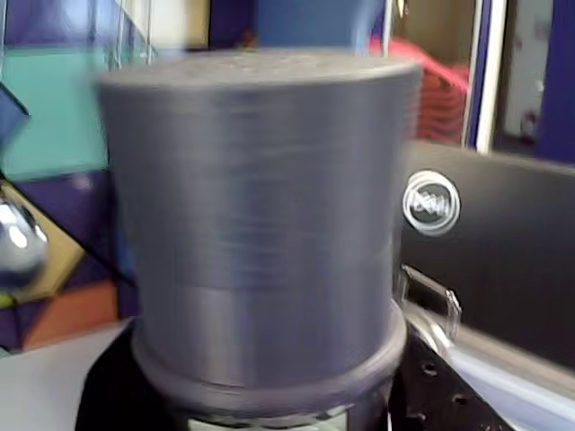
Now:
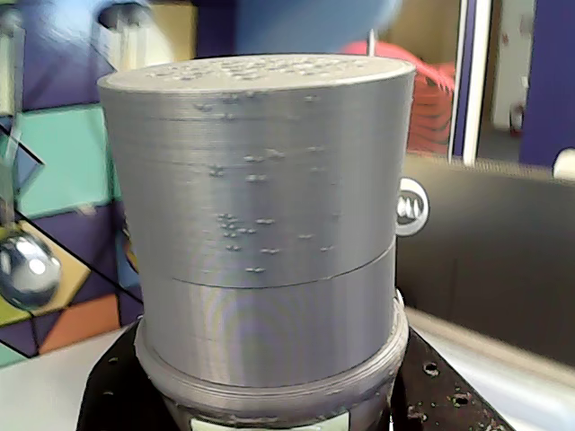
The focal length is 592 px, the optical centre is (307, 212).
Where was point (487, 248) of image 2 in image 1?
[523, 248]
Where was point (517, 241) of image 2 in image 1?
[557, 242]
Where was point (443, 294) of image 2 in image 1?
[472, 299]
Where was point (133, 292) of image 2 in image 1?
[133, 280]
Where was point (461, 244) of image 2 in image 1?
[493, 244]
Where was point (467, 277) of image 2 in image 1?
[499, 281]
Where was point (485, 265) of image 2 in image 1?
[520, 267]
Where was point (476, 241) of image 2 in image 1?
[511, 241]
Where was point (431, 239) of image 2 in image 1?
[460, 238]
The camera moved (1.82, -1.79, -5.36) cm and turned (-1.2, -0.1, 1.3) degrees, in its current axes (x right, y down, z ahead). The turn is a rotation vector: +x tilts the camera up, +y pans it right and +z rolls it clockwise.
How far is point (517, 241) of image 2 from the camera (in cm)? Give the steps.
In image 1: (557, 242)
Lens distortion: too large to triangulate
Depth by eye ≈ 55.6 cm
